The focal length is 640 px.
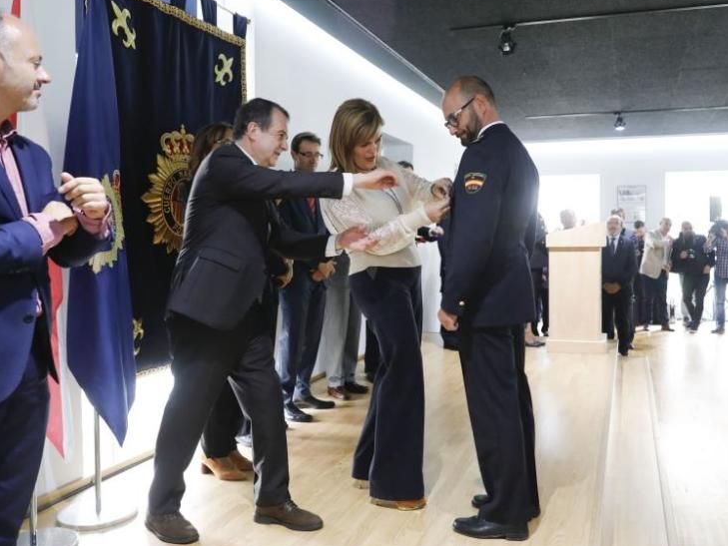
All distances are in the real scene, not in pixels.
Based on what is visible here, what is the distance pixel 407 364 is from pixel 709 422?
3143 millimetres

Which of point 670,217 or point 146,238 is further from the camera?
point 670,217

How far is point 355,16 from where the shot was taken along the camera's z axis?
520cm

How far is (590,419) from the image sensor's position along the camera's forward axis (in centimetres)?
408

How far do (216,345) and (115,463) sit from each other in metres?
1.35

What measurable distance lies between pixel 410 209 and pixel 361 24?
3154mm

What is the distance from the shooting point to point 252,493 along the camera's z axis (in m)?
2.96

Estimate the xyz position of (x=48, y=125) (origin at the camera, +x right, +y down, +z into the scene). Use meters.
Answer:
(-1.37, -0.65, 2.91)

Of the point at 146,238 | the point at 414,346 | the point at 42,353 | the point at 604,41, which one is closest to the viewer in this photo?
the point at 42,353

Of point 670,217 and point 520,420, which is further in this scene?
point 670,217

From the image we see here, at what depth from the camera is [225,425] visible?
318 cm

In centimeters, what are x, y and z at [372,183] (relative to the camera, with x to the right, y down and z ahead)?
(3, -32, 225)

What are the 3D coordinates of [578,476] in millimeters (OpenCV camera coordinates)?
(1042, 987, 3056)

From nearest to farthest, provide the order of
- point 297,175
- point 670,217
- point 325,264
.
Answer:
point 297,175, point 325,264, point 670,217

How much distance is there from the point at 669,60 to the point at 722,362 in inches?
131

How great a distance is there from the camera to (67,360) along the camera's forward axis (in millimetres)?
2575

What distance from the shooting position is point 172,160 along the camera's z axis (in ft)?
11.2

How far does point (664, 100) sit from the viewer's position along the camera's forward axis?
803 centimetres

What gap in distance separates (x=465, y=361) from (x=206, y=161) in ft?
4.01

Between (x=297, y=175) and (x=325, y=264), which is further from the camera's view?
(x=325, y=264)

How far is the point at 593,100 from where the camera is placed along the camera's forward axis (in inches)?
321

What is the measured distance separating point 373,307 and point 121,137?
153 cm

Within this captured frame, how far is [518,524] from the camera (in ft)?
7.83
